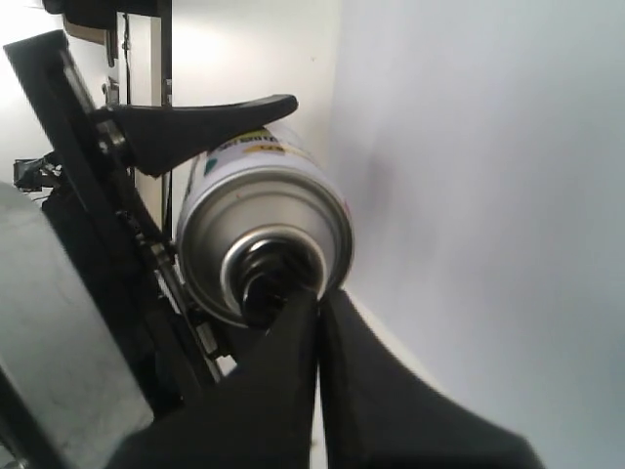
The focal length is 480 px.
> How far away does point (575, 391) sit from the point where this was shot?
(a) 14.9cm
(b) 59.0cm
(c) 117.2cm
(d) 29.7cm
(a)
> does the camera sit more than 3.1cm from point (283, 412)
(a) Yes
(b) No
(a)
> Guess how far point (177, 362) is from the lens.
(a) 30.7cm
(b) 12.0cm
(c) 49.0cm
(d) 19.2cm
(d)
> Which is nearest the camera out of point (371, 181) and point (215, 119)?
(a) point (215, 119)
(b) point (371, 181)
(a)
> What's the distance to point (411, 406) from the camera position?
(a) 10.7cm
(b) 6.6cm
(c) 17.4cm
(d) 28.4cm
(b)
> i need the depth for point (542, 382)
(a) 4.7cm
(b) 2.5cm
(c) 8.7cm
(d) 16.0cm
(d)
